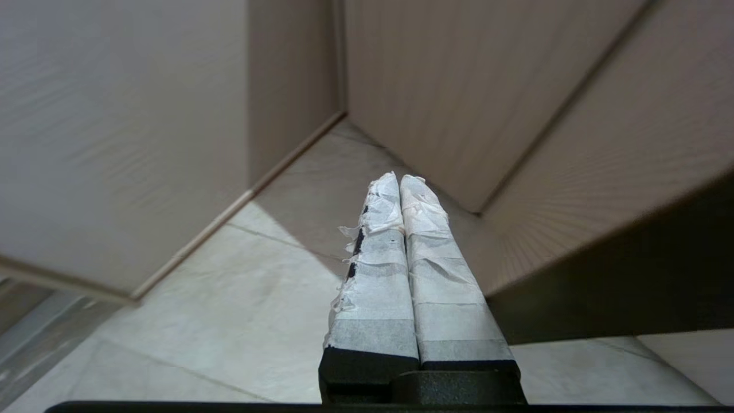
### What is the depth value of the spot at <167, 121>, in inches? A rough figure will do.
roughly 23 inches

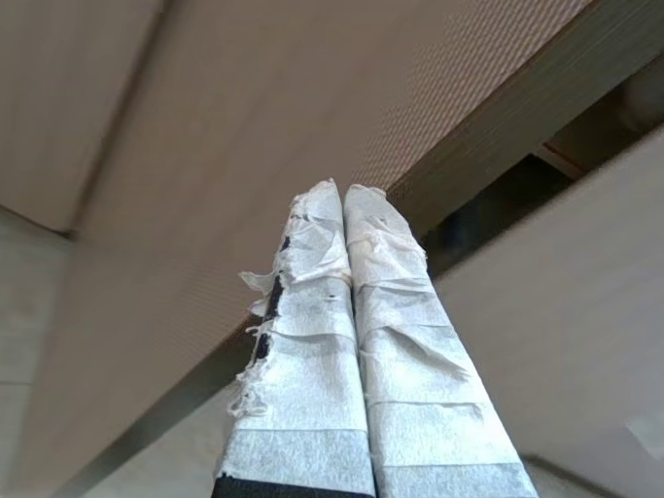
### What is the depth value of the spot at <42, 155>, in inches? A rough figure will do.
roughly 28 inches

